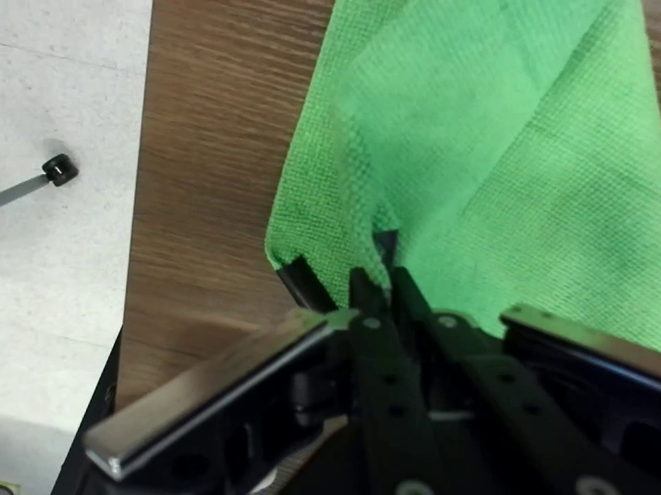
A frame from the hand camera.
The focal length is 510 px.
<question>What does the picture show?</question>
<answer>A black gripper is at a green cloth with black corner patches, lying on a brown wood-grain surface above a pale floor.</answer>
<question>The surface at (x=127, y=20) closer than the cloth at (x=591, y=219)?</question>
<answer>nope</answer>
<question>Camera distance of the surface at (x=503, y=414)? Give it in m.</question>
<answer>around 0.089 m</answer>
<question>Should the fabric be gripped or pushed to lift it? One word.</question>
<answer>Gripped</answer>
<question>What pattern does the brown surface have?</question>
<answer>Wood grain</answer>
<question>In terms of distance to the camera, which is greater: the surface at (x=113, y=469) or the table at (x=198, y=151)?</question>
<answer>the table at (x=198, y=151)</answer>
